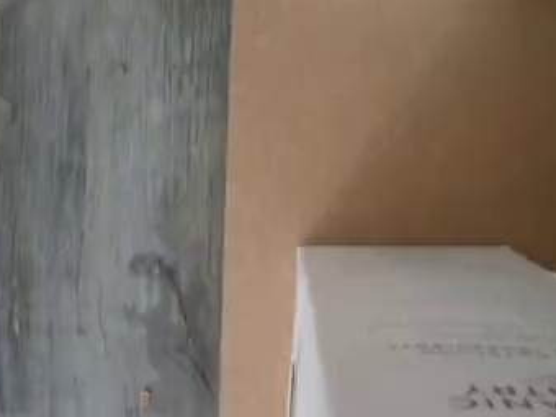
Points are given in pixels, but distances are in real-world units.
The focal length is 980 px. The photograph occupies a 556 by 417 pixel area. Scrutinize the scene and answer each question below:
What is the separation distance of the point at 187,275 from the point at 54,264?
0.049m

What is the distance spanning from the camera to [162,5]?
0.359 meters

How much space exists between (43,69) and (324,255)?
0.462 feet

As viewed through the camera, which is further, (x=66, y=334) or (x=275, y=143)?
(x=66, y=334)

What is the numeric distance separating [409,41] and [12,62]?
0.150 metres

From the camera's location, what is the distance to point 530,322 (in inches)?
7.58

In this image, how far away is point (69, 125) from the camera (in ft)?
1.188

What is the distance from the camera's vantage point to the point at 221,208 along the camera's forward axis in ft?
1.217

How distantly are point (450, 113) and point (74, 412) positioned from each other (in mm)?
185

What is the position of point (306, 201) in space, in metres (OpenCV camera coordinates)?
(0.009, -0.002, 0.300)

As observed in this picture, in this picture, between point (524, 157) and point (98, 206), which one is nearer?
point (524, 157)

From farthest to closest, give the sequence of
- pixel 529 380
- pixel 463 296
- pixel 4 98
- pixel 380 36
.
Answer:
pixel 4 98
pixel 380 36
pixel 463 296
pixel 529 380

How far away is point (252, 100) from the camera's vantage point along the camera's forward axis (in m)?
0.296

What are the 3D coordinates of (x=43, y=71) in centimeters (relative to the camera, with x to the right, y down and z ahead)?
(-8.6, -5.0, 35.9)

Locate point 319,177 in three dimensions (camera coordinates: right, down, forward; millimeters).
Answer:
(13, -9, 299)

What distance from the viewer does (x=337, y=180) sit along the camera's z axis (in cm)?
29.9

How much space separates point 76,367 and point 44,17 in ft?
0.428

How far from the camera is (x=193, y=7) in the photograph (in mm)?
360

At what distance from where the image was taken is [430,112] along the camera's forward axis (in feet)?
0.973

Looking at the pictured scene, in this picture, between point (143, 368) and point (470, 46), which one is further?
point (143, 368)

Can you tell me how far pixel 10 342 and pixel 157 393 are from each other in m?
0.058

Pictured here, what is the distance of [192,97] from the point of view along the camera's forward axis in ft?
1.196

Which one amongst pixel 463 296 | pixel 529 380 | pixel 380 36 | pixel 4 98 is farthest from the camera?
pixel 4 98
